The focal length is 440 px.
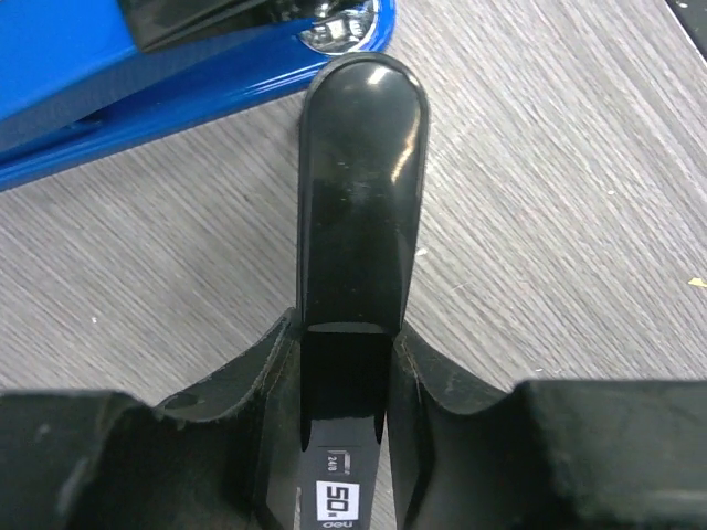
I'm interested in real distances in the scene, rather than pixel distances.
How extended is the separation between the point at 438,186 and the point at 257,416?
0.388ft

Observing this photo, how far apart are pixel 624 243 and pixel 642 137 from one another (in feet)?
0.135

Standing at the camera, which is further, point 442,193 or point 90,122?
point 442,193

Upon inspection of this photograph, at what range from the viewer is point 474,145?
0.160 metres

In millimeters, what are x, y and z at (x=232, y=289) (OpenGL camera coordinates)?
(-45, -8, -160)

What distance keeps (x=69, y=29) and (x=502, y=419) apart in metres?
0.118

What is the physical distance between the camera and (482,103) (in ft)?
0.517

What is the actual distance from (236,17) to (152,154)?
2.81 inches

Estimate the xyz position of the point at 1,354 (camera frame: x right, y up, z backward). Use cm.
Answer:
(-12.8, -3.2, -15.5)

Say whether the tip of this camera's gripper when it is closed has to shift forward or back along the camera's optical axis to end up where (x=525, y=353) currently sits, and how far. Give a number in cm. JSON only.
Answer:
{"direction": "forward", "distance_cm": 2.5}

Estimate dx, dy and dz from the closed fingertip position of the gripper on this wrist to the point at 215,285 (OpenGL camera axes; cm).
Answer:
(-4.7, 1.2, -1.0)

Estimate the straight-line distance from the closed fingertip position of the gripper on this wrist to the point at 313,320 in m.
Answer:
0.042

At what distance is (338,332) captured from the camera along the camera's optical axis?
0.110m

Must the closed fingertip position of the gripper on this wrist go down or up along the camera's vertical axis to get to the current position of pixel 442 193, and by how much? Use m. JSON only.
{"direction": "up", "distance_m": 0.046}

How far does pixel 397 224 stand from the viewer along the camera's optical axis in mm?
99

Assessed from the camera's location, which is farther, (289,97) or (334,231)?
(289,97)

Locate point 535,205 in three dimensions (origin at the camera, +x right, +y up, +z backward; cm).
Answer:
(6.9, 2.4, -16.5)

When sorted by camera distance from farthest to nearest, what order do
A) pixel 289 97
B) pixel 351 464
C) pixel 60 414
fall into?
pixel 289 97
pixel 351 464
pixel 60 414

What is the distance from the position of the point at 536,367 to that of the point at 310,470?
0.101 meters

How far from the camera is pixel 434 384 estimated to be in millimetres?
84

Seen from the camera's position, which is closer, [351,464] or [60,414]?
[60,414]

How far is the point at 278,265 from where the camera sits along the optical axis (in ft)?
0.524

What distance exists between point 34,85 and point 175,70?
0.032 metres

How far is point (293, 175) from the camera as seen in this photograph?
0.155 m

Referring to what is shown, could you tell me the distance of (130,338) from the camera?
0.159 m

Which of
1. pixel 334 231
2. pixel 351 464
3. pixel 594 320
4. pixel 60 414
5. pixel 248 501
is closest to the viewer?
pixel 60 414

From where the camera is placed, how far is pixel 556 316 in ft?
0.569
